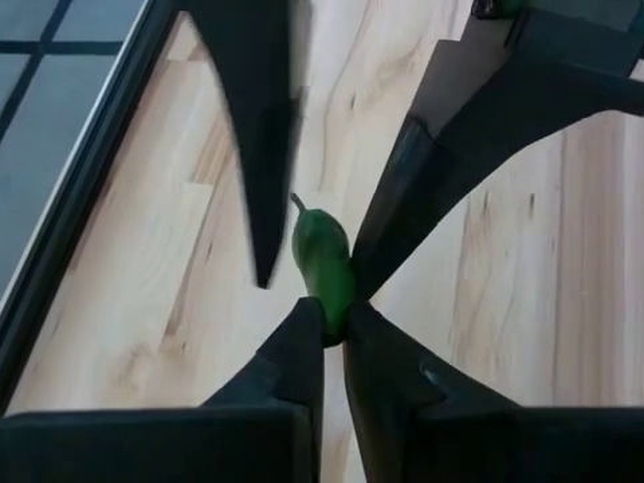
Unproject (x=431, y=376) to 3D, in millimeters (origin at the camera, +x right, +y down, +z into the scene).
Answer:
(17, 21, 68)

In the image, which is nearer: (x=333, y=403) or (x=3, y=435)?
(x=3, y=435)

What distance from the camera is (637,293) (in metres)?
0.25

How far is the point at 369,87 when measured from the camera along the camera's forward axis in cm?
32.8

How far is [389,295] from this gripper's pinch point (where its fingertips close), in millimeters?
162

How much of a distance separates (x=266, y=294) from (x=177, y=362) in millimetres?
71

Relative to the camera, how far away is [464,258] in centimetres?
26.9

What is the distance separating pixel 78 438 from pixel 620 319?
27.8cm

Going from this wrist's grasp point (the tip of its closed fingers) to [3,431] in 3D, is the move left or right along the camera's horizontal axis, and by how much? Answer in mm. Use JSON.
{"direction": "left", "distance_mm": 29}

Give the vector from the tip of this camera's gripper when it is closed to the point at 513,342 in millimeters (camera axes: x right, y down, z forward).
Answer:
(103, 36, 137)

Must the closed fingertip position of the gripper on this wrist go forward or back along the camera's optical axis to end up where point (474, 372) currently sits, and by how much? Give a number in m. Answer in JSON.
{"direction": "forward", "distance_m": 0.134}

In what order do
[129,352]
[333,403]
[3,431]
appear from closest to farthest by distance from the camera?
1. [3,431]
2. [333,403]
3. [129,352]

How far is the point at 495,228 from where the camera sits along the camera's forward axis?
273 mm

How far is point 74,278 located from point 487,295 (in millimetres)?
281

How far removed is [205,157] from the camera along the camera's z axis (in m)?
0.33

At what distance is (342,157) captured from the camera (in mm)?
309

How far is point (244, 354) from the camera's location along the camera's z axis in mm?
266

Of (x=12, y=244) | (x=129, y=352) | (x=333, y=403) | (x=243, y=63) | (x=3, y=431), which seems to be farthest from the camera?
(x=12, y=244)

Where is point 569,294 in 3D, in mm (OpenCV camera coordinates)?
(138, 30, 252)

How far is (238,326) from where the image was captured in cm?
27.4

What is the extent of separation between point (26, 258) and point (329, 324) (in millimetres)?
302

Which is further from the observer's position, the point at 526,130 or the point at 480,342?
the point at 480,342

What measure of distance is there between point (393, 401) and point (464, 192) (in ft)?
0.17

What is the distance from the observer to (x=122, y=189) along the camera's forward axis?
0.33m

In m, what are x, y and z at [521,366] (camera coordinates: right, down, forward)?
(0.108, 0.068, 0.242)

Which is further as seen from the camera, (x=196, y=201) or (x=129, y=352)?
(x=196, y=201)

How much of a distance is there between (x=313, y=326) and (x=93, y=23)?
6.918ft
